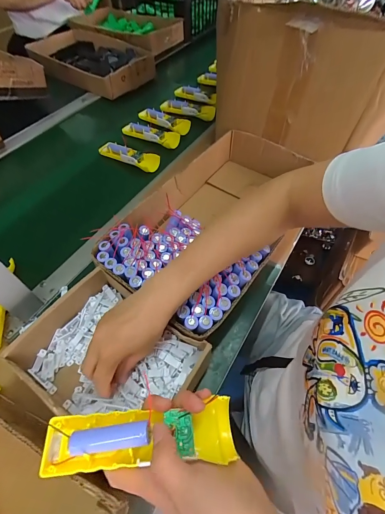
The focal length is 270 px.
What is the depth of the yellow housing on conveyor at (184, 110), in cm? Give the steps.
Edges: (160, 105), (215, 115)
True span ≈ 15.2 cm
Span in pixels = √((215 - 160)² + (115 - 105)²) = 56 px
Distance from the camera = focal length · true span / span in pixels = 270 · 15.2 / 56 = 73.3 cm
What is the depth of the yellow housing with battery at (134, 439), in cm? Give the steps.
Edges: (44, 443), (229, 429)
True span ≈ 16.3 cm
Span in pixels = √((229 - 44)² + (443 - 429)²) = 186 px
Distance from the camera = focal length · true span / span in pixels = 270 · 16.3 / 186 = 23.7 cm
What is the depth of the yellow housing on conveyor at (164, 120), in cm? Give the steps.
Edges: (141, 111), (190, 129)
True span ≈ 13.7 cm
Span in pixels = √((190 - 141)² + (129 - 111)²) = 52 px
Distance from the camera = focal length · true span / span in pixels = 270 · 13.7 / 52 = 71.1 cm
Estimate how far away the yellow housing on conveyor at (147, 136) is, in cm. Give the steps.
Edges: (122, 128), (179, 143)
True span ≈ 14.9 cm
Span in pixels = √((179 - 122)² + (143 - 128)²) = 59 px
Distance from the camera = focal length · true span / span in pixels = 270 · 14.9 / 59 = 68.2 cm
